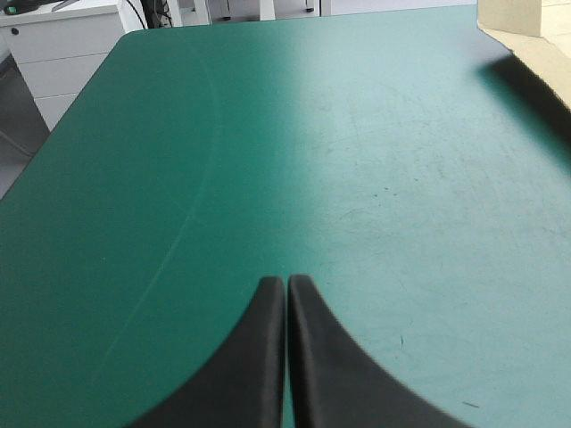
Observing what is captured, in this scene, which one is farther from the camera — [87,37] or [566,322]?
[87,37]

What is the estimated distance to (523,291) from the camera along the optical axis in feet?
1.018

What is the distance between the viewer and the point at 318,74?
57.9 centimetres

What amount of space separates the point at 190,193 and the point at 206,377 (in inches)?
14.04

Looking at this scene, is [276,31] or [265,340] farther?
[276,31]

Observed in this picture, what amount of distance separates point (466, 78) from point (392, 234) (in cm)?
28.6

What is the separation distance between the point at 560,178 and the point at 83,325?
1.344 feet

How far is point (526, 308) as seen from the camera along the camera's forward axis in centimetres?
30.0

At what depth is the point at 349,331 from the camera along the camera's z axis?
0.298 metres

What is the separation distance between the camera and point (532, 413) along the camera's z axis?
25.0cm

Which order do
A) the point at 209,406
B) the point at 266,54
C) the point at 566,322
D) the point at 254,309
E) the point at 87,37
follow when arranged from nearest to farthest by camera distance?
the point at 209,406, the point at 254,309, the point at 566,322, the point at 266,54, the point at 87,37

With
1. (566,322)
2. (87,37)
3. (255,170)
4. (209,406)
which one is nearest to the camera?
(209,406)

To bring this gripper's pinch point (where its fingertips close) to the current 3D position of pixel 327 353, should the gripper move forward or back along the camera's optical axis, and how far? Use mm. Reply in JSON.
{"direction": "back", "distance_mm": 41}

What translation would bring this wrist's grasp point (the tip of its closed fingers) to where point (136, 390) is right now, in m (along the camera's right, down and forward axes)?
(-0.093, 0.094, 0.160)

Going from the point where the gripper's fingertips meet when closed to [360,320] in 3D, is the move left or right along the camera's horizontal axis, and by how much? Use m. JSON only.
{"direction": "right", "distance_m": 0.052}

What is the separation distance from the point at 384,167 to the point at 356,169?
2.7 centimetres

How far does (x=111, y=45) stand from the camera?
152.1 cm

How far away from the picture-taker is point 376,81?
1.816ft

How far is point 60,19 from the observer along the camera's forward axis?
1442mm

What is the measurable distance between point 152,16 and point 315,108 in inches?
77.24

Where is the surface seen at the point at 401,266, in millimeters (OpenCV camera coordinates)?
(91, 56, 335)

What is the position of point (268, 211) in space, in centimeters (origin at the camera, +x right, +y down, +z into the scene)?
(-1.2, 1.7, 39.1)

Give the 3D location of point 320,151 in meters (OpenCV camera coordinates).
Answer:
(0.040, -0.042, 0.453)

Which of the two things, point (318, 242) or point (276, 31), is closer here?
point (318, 242)

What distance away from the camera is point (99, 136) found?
0.506 m

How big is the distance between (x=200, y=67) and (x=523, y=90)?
1.348 ft

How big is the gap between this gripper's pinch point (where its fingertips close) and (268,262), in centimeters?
23.0
